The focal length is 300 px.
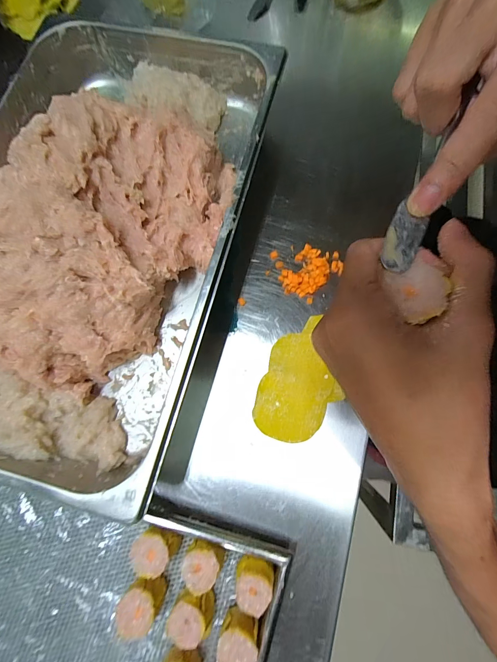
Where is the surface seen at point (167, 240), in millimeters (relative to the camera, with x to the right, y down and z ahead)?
(-86, -99, 329)

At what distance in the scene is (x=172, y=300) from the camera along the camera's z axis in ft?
1.196

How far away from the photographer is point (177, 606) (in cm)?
27.7

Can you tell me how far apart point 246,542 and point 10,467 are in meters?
0.224

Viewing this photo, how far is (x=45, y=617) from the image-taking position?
312 millimetres

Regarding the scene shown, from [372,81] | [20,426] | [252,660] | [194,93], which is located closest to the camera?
[252,660]

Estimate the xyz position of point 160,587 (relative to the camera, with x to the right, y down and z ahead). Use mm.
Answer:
(-80, 240, 295)

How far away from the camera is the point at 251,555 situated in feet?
0.942

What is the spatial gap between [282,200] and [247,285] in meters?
0.125

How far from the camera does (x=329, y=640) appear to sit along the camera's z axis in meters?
0.280

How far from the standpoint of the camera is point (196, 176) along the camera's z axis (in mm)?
342

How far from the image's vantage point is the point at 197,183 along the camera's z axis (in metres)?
0.346

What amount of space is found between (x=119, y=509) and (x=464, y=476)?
25.4 centimetres

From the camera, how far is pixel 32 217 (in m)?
0.287

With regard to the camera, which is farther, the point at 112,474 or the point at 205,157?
the point at 205,157

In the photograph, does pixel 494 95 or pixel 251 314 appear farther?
pixel 251 314

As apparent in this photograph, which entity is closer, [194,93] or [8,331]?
[8,331]

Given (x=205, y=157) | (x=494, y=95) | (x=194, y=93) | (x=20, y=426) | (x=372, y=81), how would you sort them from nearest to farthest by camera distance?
1. (x=494, y=95)
2. (x=20, y=426)
3. (x=205, y=157)
4. (x=194, y=93)
5. (x=372, y=81)

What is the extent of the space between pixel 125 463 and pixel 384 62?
816mm

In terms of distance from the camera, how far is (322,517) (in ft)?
0.999

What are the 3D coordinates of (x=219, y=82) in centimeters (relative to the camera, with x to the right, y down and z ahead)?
(-3.7, -33.9, 40.0)

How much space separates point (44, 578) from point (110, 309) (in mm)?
273

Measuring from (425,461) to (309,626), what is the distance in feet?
0.857
